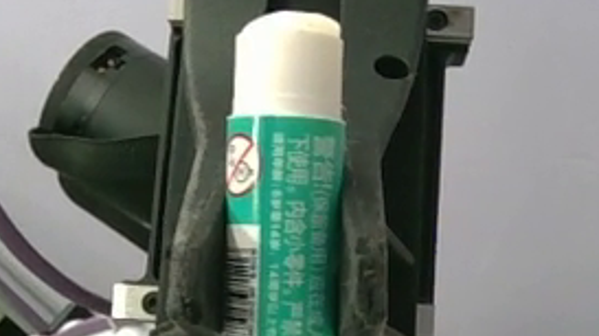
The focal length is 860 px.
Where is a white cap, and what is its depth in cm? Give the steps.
Pixel: (288, 49)
Endpoints: (236, 62), (342, 65)
Apparent size = √((342 − 236)² + (65 − 62)²) = 106 px
Physical size ≈ 1.7 cm
Distance = focal length × physical size / apparent size = 860 × 1.7 / 106 = 13.8 cm
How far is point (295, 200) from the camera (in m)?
0.134
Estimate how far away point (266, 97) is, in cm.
13.4
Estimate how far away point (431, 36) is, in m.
0.222
